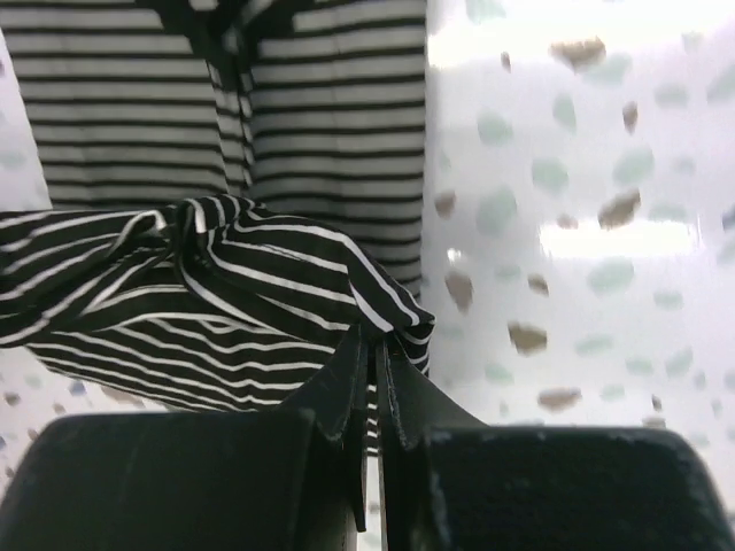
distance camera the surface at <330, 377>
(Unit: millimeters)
~98 mm
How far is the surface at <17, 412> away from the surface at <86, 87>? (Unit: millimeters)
~246 mm
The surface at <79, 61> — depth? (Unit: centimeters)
~20.2 cm
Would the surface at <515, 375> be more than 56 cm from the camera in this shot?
no
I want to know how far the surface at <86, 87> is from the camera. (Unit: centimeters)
~20.6 cm
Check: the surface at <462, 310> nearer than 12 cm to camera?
no
